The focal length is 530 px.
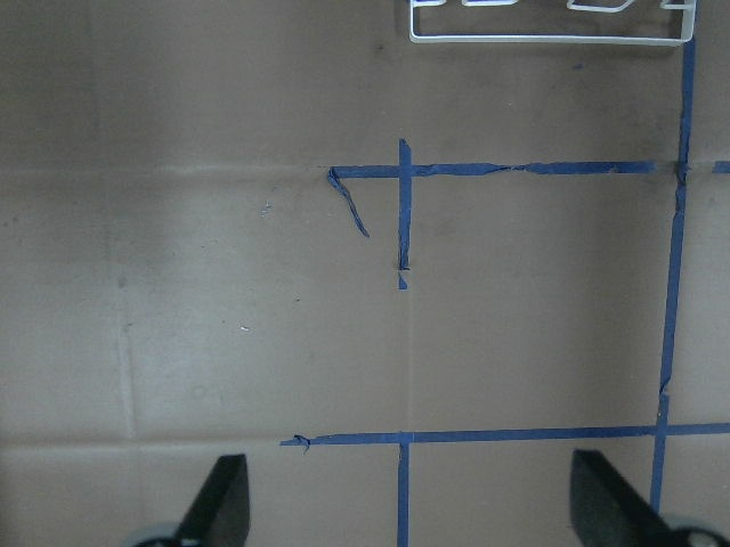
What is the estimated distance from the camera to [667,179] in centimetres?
45.5

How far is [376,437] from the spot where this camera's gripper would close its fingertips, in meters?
0.338

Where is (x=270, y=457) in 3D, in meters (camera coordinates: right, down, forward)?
(-0.088, 0.169, 0.486)

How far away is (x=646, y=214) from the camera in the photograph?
0.459m

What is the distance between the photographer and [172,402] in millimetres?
475

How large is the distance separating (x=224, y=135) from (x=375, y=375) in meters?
0.245

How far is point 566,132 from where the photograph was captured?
0.446 m

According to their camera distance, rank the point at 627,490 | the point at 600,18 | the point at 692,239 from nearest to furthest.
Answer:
the point at 627,490
the point at 600,18
the point at 692,239

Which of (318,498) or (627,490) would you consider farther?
(318,498)

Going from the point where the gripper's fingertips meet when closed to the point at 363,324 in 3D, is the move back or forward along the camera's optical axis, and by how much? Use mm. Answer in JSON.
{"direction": "forward", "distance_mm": 308}

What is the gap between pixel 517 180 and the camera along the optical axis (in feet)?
1.481

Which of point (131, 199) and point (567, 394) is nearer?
point (131, 199)

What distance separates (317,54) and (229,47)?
71 millimetres

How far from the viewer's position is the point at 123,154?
17.30 inches

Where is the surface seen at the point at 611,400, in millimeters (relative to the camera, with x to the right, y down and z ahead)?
(224, 117, 486)

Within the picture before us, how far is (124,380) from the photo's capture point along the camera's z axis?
47.1cm

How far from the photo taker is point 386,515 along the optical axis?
19.63 inches

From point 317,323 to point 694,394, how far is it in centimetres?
35.2

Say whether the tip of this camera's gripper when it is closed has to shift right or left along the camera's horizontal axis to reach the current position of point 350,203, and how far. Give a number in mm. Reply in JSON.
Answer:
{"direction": "left", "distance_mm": 26}

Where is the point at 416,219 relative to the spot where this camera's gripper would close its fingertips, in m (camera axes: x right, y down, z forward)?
(0.031, -0.104, 0.294)

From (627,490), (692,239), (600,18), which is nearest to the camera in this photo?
(627,490)

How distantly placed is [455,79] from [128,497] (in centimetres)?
47.3

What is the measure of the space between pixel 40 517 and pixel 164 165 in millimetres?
349

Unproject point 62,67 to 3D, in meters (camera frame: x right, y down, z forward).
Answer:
(-0.247, -0.167, 0.427)

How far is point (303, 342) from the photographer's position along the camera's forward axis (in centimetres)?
46.9

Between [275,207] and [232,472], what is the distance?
0.337 metres

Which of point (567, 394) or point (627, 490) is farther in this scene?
point (567, 394)
